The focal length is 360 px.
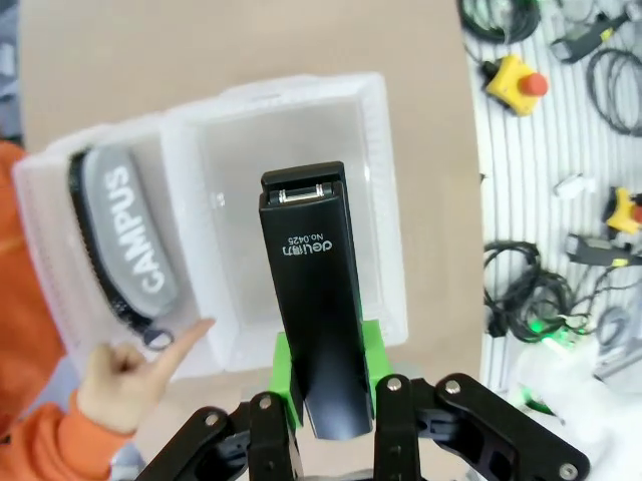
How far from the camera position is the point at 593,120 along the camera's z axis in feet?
1.91

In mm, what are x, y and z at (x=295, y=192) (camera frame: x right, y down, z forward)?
(-6, -20, 128)

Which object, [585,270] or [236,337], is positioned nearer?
[236,337]

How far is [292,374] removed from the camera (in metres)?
0.13

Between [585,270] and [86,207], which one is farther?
[585,270]

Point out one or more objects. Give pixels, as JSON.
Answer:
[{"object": "yellow emergency-stop button", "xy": [515, 80]}]

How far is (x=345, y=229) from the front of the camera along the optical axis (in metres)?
0.12

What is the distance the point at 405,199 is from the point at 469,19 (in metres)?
0.37

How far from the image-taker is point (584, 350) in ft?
1.90

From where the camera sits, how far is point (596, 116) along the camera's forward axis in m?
0.58

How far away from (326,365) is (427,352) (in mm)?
416

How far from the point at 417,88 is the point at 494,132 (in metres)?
0.25

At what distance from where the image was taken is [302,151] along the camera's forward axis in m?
0.41

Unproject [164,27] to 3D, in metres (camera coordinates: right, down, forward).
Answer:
(-0.180, -0.266, 0.356)

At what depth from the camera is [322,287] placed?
0.13 metres

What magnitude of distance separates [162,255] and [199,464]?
14.36 inches

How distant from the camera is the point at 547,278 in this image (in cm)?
62.5

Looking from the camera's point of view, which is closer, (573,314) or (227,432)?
(227,432)
